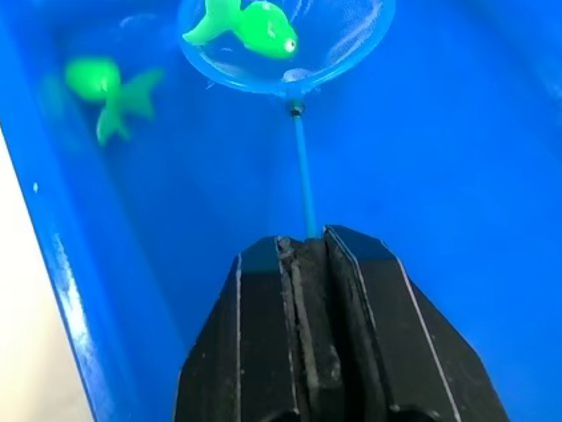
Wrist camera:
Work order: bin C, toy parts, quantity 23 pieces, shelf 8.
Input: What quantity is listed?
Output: The quantity listed is 23 pieces.
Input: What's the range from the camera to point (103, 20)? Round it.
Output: 21 cm
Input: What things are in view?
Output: A blue tray, two green toy fish, a blue net and a black gripper.
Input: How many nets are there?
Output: There is one net.
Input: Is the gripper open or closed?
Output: Closed on the handle
